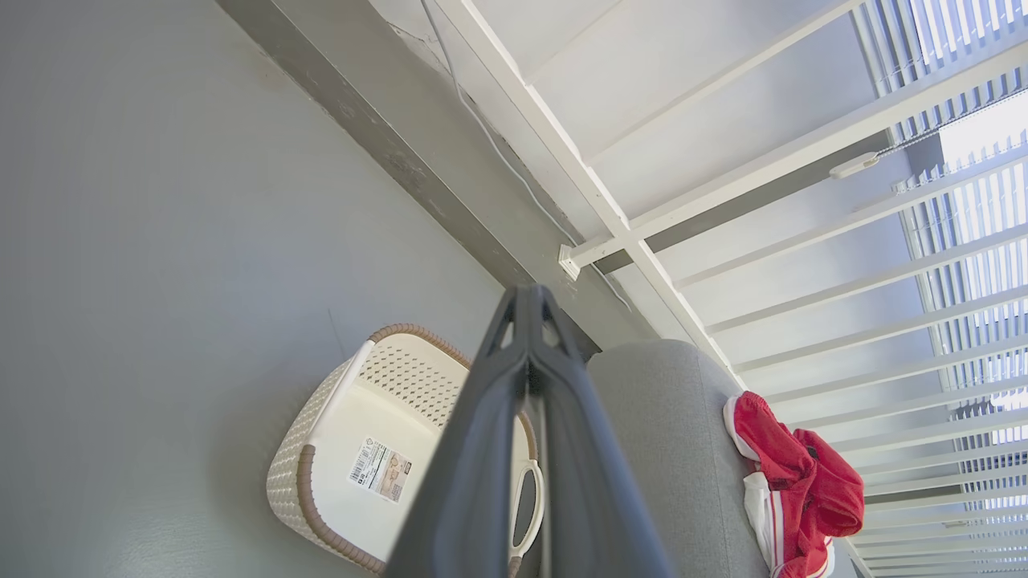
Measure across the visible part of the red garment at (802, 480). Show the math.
True size: about 14.5 cm
Edge pixels: (747, 494), (851, 468)
Size in the image = sqrt((851 - 747)^2 + (494 - 468)^2) = 107 px
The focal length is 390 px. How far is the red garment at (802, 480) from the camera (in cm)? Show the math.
Depth = focal length * true size / size in the image = 390 * 14.5 / 107 = 52.9 cm
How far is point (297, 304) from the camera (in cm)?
50.6
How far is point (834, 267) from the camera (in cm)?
107.9
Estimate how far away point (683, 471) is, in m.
0.542
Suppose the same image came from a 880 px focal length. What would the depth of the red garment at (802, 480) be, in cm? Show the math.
Depth = focal length * true size / size in the image = 880 * 14.5 / 107 = 119.3 cm
